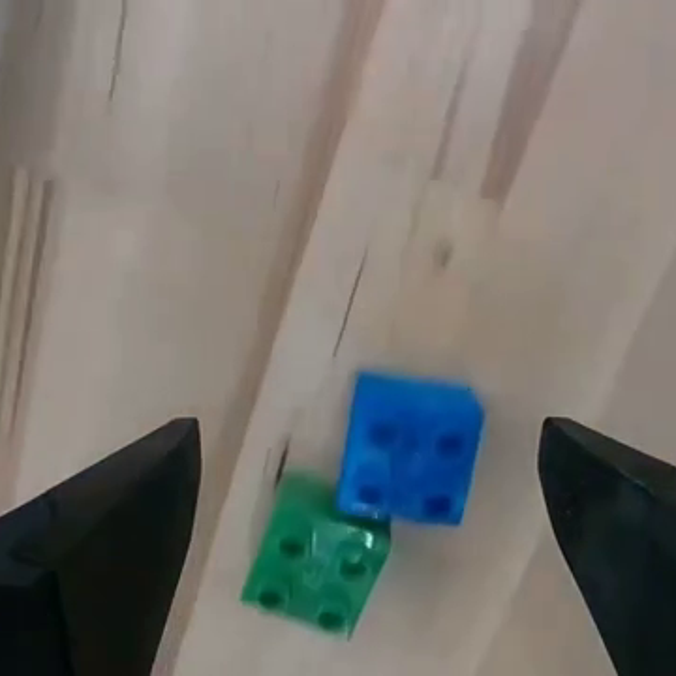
Q: If the gripper ignored the item closer to the image's bottom edge, which of the blue block @ [415, 425] or the studded green block @ [323, 551] would it pick?
A: the blue block
Q: Scanning this photo from bottom to top, which do you reach first, the studded green block @ [323, 551] or the blue block @ [415, 425]?
A: the studded green block
